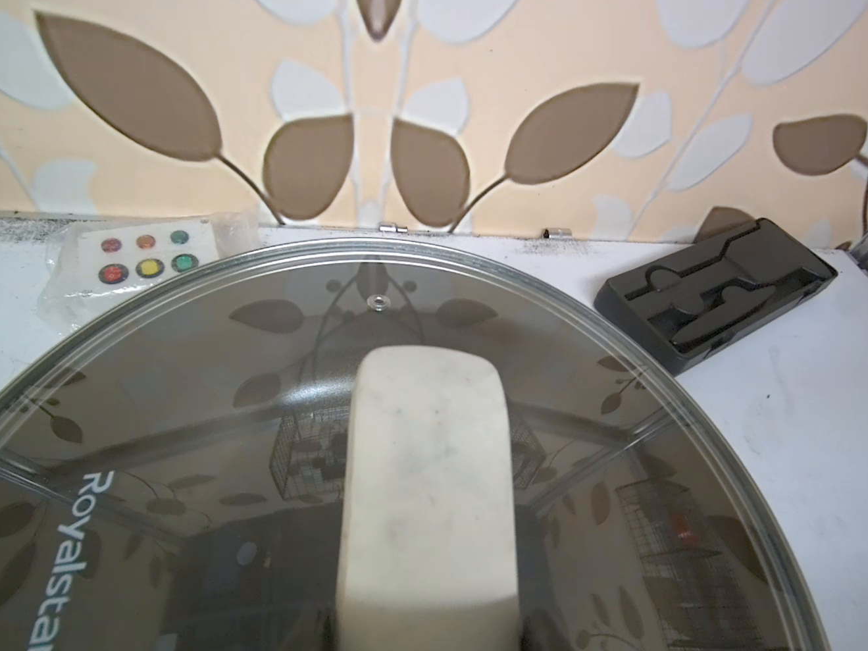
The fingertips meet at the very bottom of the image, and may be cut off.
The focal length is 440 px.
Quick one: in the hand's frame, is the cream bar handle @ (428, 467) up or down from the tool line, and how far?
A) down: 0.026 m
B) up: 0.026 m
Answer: B
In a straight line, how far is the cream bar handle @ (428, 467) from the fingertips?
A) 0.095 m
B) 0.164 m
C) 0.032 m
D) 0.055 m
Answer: C
